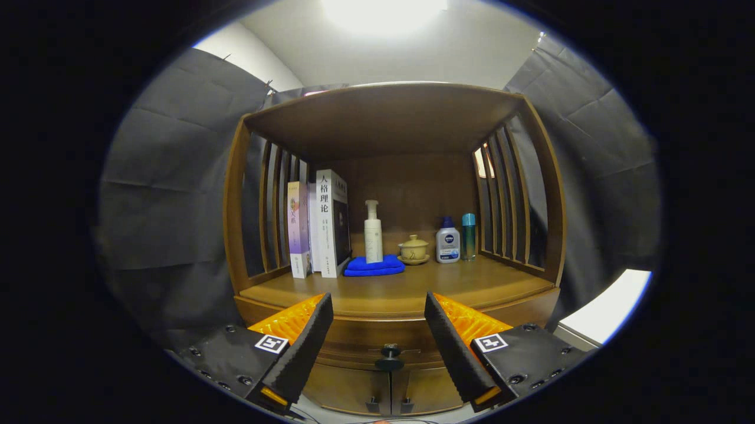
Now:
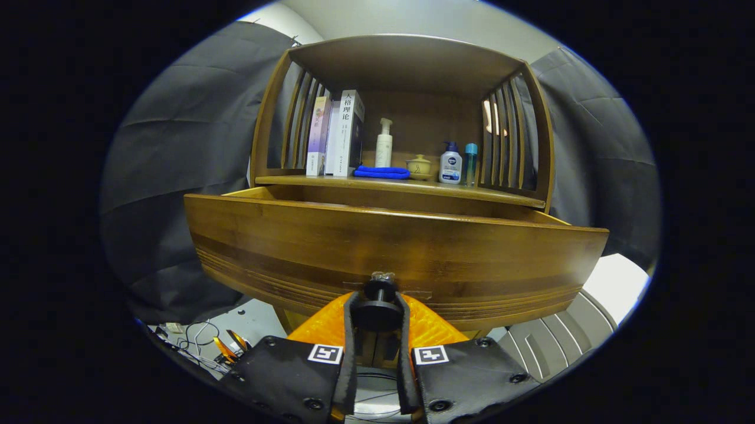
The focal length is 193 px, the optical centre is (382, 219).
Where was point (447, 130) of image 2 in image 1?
[439, 195]
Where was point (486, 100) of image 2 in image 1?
[478, 151]
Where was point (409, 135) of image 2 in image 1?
[398, 208]
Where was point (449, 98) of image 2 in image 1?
[437, 155]
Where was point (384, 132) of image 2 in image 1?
[371, 216]
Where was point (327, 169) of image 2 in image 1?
[314, 268]
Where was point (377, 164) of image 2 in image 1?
[368, 255]
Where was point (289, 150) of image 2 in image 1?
[269, 247]
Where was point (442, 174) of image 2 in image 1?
[440, 254]
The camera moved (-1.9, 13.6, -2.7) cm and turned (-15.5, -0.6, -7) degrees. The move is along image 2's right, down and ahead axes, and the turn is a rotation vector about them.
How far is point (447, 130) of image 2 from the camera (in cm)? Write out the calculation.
In image 1: (439, 195)
Lens distortion: too large to triangulate
Depth ~ 55.2 cm
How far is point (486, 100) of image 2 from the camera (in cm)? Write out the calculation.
In image 1: (478, 151)
Lens distortion: too large to triangulate
Depth ~ 46.1 cm
